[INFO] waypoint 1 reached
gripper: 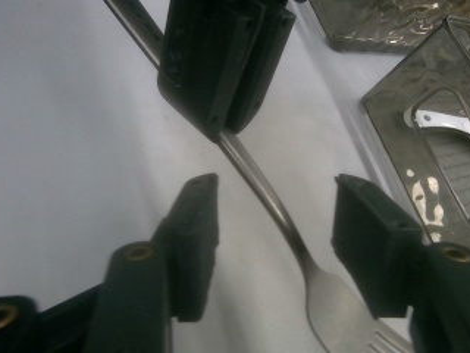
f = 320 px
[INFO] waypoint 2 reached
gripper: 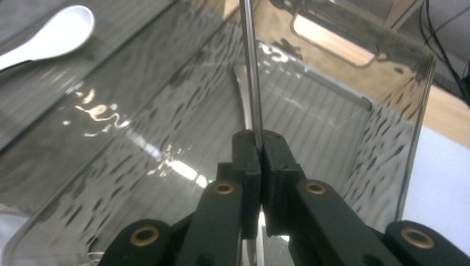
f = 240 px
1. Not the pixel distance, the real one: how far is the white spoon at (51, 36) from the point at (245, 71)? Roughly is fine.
180 mm
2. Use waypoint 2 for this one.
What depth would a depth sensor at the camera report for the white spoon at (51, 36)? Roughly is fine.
214 mm
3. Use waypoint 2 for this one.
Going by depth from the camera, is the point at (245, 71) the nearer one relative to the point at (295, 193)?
No
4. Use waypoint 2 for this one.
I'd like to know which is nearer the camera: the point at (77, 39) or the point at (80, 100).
The point at (80, 100)
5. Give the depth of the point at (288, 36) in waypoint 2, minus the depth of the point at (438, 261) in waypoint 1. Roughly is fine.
188 mm
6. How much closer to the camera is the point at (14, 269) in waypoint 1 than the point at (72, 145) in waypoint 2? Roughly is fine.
31 mm
